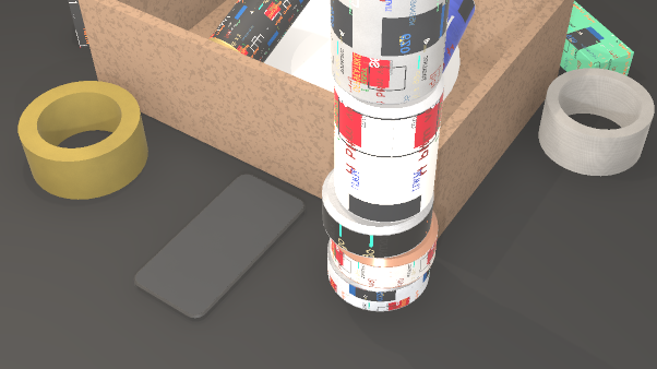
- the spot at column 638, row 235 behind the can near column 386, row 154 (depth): 0.18m
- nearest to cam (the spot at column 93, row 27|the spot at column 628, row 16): the spot at column 93, row 27
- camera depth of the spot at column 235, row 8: 0.86m
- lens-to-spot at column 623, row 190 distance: 0.85m
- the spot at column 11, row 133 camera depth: 0.91m
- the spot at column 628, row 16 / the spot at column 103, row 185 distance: 0.59m
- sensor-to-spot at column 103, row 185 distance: 0.84m
